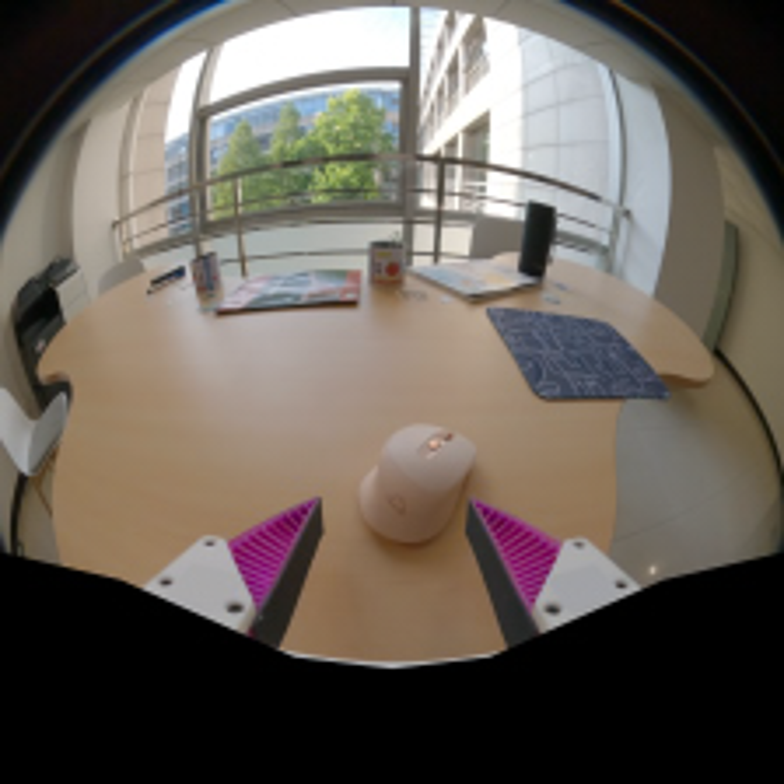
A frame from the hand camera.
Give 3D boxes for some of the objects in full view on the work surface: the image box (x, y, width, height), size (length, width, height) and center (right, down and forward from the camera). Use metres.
beige computer mouse: [360, 424, 116, 118]; [0.094, 0.064, 0.044]; [0.020, 0.066, 0.220] m

